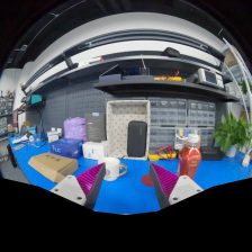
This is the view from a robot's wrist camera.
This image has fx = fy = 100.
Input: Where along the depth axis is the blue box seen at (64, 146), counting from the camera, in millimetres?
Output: Roughly 467 mm.
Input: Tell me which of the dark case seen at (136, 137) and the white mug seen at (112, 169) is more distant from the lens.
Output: The dark case is more distant.
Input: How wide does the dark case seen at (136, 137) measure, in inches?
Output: Somewhere near 4.1 in.
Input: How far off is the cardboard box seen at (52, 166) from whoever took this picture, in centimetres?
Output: Maybe 29.2 cm.
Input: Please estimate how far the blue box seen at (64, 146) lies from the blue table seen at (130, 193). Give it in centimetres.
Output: Around 42.4 cm.
